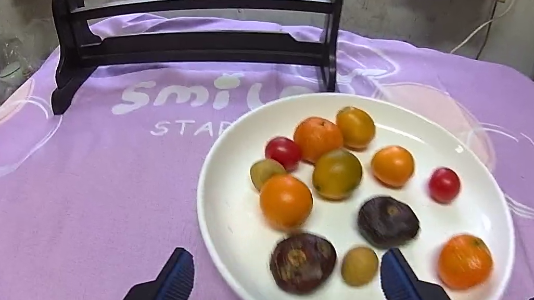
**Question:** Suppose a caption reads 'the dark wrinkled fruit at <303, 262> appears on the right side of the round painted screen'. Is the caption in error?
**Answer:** no

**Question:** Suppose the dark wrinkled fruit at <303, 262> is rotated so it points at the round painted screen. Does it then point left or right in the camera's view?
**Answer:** left

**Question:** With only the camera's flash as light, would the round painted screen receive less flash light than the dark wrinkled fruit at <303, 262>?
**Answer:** yes

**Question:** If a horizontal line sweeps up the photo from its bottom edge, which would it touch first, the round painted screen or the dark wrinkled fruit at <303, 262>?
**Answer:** the dark wrinkled fruit

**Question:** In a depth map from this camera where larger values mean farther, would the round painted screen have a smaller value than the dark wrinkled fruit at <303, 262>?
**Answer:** no

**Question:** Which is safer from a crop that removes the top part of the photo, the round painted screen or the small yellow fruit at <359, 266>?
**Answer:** the small yellow fruit

